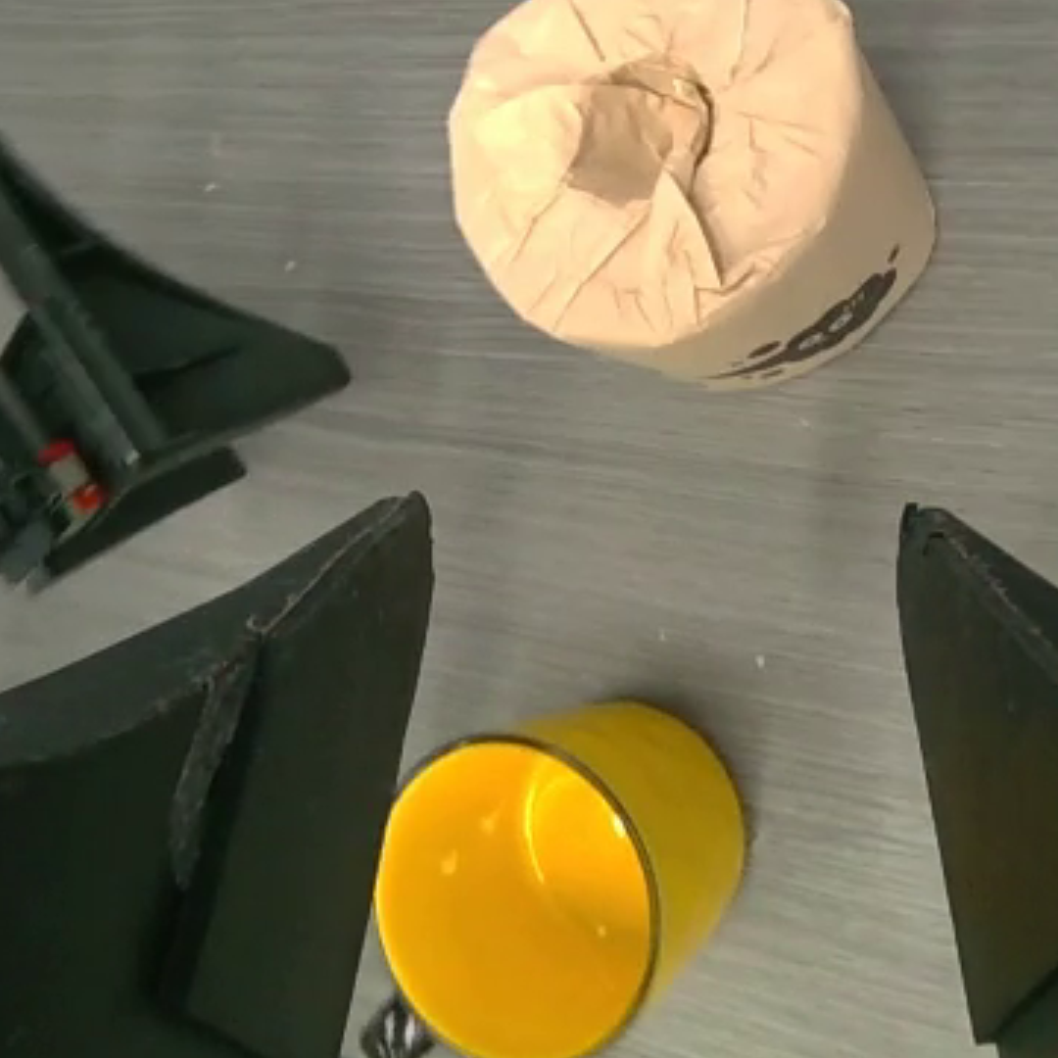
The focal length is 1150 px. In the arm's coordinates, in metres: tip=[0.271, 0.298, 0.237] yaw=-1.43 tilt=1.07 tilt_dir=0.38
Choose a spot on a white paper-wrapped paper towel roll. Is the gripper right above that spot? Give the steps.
White paper-wrapped paper towel roll: pixel (689, 189)
Going straight down, the gripper lands at: (947, 560)
Error right in the image ≈ -0.039 m
Error up in the image ≈ 0.084 m
Image right, in the arm's axes = (cos(yaw), sin(yaw)) = (cos(-1.43), sin(-1.43)) = (0.140, -0.990)
Image up, in the arm's axes = (-sin(yaw), cos(yaw)) = (0.990, 0.140)
Move = error right × image right + error up × image up = -0.039 × (0.140, -0.990) + 0.084 × (0.990, 0.140) = (0.078, 0.050) m
Goal = tip + move = (0.271, 0.298) + (0.078, 0.050) = (0.349, 0.348) m
Distance to move = √(0.078² + 0.050²) = 0.093 m
Lined up (within 0.02 m)? 0.093 ≥ 0.02, so no
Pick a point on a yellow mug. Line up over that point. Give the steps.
Yellow mug: pixel (565, 856)
Going straight down, the gripper lands at: (947, 560)
Error right in the image ≈ -0.122 m
Error up in the image ≈ -0.095 m
Image right, in the arm's axes = (cos(yaw), sin(yaw)) = (cos(-1.43), sin(-1.43)) = (0.140, -0.990)
Image up, in the arm's axes = (-sin(yaw), cos(yaw)) = (0.990, 0.140)
Move = error right × image right + error up × image up = -0.122 × (0.140, -0.990) + (-0.095) × (0.990, 0.140) = (-0.111, 0.107) m
Goal = tip + move = (0.271, 0.298) + (-0.111, 0.107) = (0.160, 0.405) m
Distance to move = √((-0.111)² + 0.107²) = 0.154 m
Lined up before moving (within 0.02 m)? 0.154 ≥ 0.02, so no
